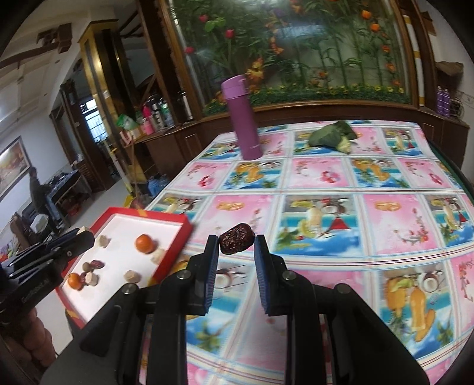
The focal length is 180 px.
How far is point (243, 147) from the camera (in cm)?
46.5
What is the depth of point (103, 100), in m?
1.52
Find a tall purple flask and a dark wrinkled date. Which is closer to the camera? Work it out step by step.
Tall purple flask: pixel (234, 88), depth ≈ 36.9 cm
Dark wrinkled date: pixel (239, 238), depth ≈ 11.7 cm
Depths: 11.7 < 36.9
Closer: dark wrinkled date
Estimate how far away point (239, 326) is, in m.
0.16
